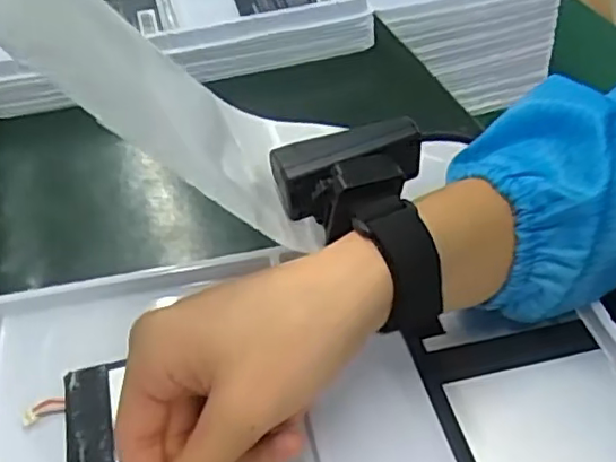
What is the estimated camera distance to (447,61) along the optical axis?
2.753 ft

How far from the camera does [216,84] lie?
58.3 centimetres

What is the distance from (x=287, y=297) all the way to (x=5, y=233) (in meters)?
0.271

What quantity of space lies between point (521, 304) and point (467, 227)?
0.056m

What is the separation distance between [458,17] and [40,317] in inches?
23.79

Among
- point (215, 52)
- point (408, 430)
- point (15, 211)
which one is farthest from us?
point (215, 52)

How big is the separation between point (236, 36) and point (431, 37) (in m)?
0.324

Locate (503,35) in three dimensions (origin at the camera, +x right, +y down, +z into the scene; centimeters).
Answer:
(23.9, -23.9, 84.2)

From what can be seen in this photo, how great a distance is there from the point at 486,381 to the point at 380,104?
36.7 cm

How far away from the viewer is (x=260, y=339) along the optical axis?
275 mm

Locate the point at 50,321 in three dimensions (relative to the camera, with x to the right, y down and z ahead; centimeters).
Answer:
(-14.3, 5.0, 39.0)

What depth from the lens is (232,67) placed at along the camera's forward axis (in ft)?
1.904

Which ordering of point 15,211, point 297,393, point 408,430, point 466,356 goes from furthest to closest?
point 15,211
point 466,356
point 408,430
point 297,393

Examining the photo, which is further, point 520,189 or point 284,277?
point 520,189

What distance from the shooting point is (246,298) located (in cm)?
28.4

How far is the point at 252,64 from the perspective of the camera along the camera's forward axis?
1.919 ft

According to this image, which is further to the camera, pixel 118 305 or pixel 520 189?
pixel 118 305

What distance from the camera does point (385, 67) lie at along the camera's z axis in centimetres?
63.4

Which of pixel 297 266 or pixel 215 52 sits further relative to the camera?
pixel 215 52

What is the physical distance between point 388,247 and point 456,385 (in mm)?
90

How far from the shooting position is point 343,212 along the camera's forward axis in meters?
0.314

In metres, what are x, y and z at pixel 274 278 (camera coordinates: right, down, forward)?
(-0.014, 0.020, 0.292)

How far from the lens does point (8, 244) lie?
1.550 feet
